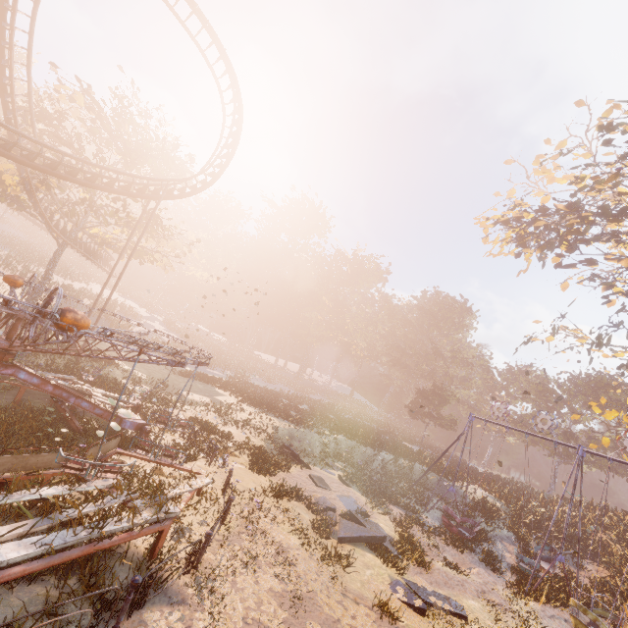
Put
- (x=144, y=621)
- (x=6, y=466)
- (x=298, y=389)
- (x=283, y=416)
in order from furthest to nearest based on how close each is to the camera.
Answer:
(x=298, y=389)
(x=283, y=416)
(x=6, y=466)
(x=144, y=621)

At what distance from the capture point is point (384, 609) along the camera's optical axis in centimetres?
785

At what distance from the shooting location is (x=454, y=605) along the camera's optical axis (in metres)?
9.31

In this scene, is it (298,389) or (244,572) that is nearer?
(244,572)

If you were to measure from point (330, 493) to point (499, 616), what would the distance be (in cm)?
738

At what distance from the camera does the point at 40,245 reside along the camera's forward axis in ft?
179

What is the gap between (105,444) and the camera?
322 inches

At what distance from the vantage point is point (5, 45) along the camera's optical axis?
17219mm

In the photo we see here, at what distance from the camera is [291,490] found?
478 inches

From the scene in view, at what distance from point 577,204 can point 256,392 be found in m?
30.1

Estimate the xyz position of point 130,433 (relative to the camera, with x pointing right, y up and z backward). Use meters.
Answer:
(-6.62, -4.32, -11.37)

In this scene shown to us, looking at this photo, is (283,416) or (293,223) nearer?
(283,416)

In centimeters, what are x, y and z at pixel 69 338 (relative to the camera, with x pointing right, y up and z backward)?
(-417, -41, -534)

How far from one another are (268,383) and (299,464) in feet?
120

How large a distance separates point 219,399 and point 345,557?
16.1 m

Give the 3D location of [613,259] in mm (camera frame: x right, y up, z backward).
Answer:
(20198, 3669, -21156)

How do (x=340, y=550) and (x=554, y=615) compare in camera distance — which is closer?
(x=340, y=550)

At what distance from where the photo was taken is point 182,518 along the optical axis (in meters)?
8.10

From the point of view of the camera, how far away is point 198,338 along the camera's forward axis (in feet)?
171

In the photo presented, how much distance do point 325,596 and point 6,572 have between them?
6333 millimetres

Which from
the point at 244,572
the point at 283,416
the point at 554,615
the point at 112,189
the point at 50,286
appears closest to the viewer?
the point at 244,572

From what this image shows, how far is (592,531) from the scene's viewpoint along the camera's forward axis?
2198 cm

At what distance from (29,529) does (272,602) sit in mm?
4645
